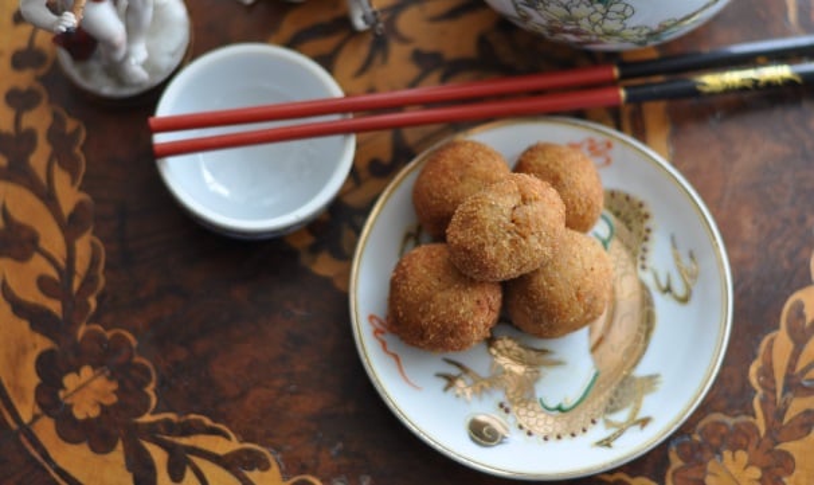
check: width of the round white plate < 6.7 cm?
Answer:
No.
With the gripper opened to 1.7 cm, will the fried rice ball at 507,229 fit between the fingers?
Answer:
No.
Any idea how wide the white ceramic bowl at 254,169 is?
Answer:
6.7 cm.
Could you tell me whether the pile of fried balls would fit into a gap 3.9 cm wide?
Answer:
No.
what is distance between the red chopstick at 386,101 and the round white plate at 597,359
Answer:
11.2 cm.
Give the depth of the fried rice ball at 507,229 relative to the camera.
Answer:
39.3 cm.
